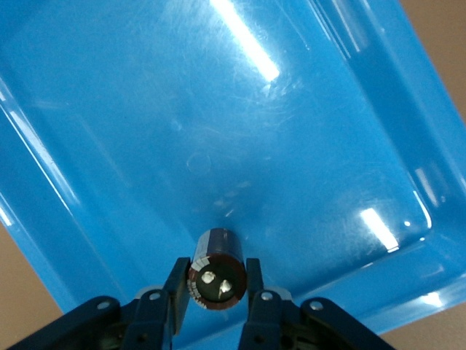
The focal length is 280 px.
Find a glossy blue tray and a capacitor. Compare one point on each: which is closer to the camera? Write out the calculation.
Glossy blue tray: pixel (306, 146), depth: about 17.7 cm
Capacitor: pixel (215, 270), depth: about 14.1 cm
Compare the depths: 14.1 < 17.7
Closer to the camera: capacitor
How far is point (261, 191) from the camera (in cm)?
18.7
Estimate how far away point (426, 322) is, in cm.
18.7
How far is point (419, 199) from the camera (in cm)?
17.2
